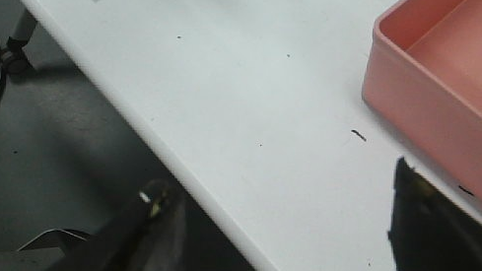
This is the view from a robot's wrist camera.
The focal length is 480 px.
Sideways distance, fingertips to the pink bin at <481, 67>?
It's 0.190 m right.

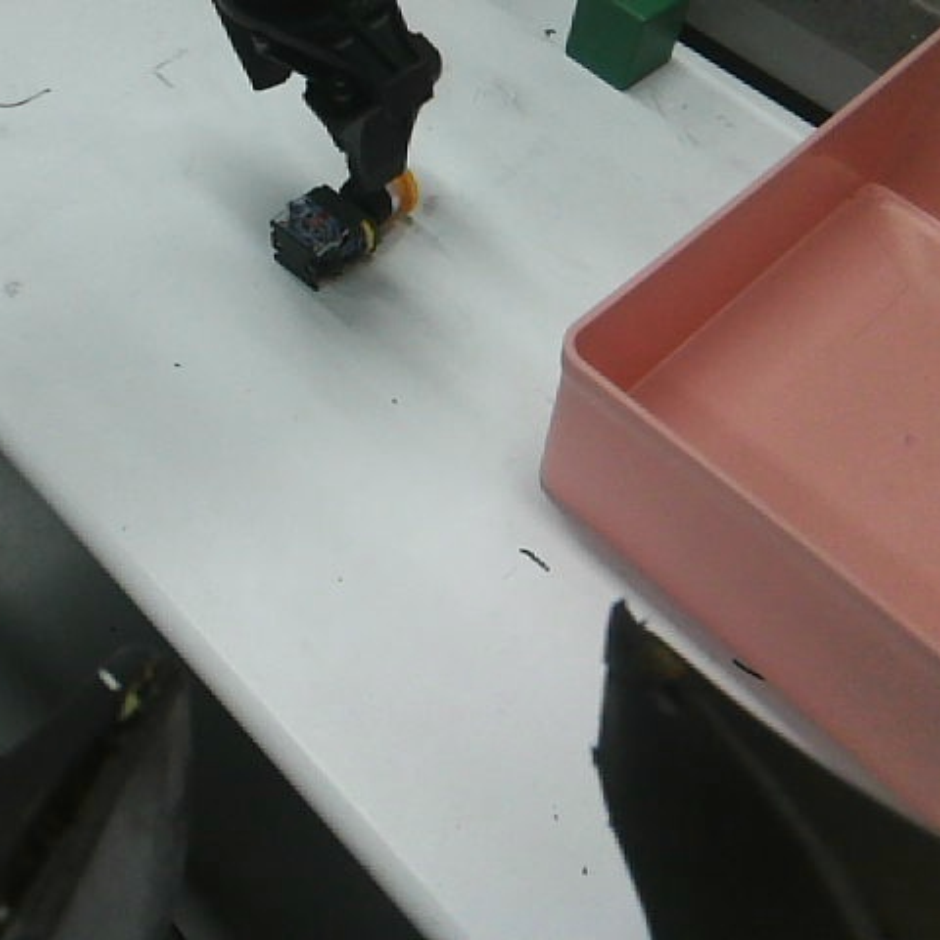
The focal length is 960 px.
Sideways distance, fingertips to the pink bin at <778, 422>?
It's 0.190 m right.

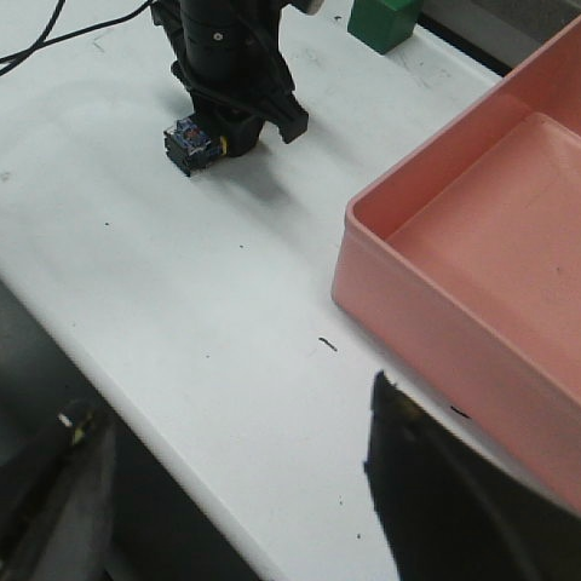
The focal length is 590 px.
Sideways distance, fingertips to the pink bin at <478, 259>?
It's 0.190 m right.

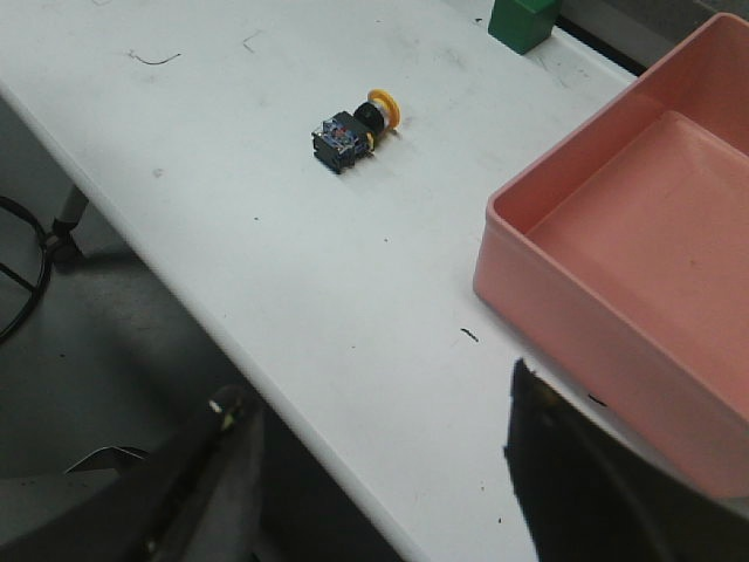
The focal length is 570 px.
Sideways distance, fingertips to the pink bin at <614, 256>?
It's 0.189 m right.

